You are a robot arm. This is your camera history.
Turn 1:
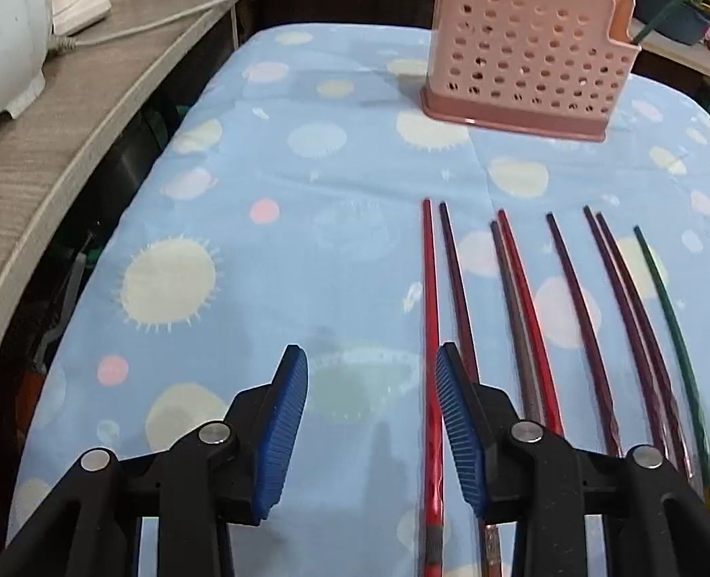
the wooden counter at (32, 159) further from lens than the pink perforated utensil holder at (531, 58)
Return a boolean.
false

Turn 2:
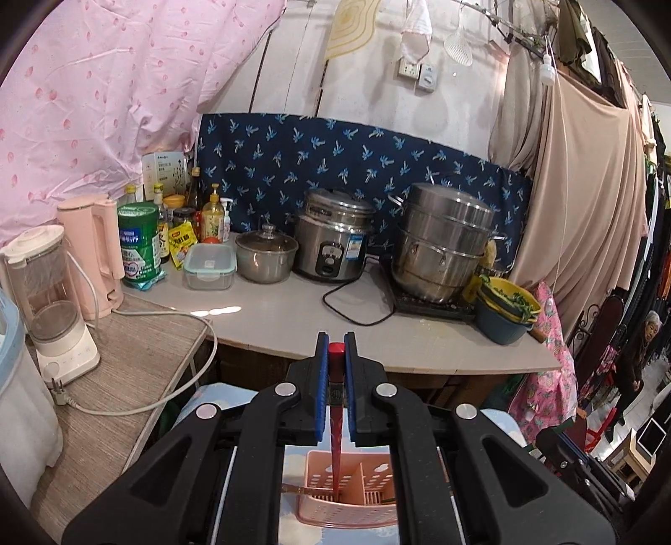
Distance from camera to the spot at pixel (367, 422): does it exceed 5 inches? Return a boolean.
false

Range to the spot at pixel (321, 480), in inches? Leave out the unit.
9.0

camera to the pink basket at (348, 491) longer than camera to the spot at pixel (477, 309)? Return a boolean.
false

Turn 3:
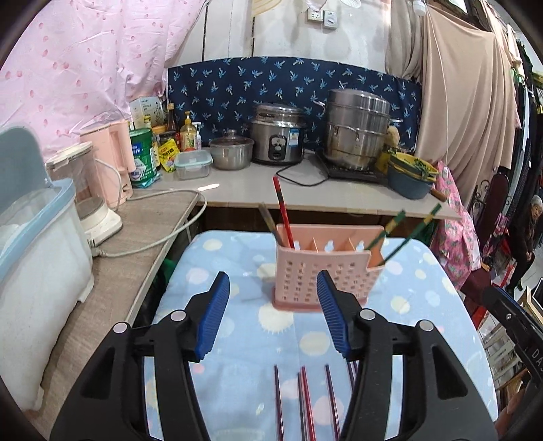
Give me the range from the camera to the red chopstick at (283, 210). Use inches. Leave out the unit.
12.4

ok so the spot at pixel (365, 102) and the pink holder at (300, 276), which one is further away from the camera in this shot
spot at pixel (365, 102)

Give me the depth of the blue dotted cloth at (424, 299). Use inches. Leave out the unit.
13.7

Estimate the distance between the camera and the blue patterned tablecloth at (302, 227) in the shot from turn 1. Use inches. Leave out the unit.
10.1

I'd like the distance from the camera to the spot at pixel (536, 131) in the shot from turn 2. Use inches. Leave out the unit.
29.3

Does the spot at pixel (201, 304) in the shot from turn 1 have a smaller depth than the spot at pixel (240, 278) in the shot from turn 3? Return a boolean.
true

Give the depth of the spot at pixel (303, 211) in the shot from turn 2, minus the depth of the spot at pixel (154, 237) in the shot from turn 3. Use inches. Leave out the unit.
14.1

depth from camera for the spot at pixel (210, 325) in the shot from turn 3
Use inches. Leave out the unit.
3.2

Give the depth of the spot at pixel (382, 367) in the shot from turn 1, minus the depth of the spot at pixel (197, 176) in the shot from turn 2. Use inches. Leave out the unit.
-22.1

